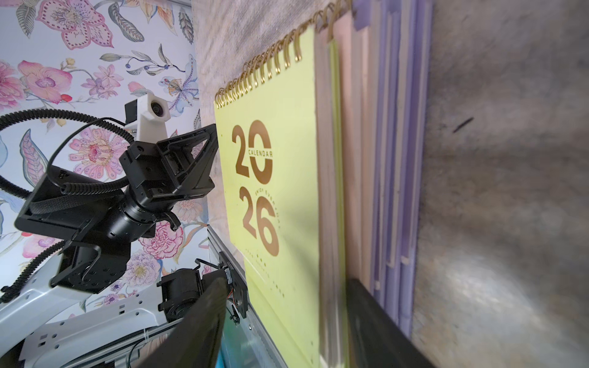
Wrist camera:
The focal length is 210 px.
The gold spiral seen at (x=252, y=67), left or right of the fingertips, and how much?
left by 0.021 meters
Am I to the right of the ribbed black hose seen at (x=44, y=254), meaning I should slide left? Write 1 for yes and 0 for no.
1
Would the gripper still be short of the gold spiral seen at (x=252, y=67) after advancing 0.1 meters in the direction it points? Write 1 for yes and 0 for no.
0
How far up or down in the gripper frame must the TCP shift to be aligned with the gold spiral seen at (x=252, y=67)?
up by 0.087 meters
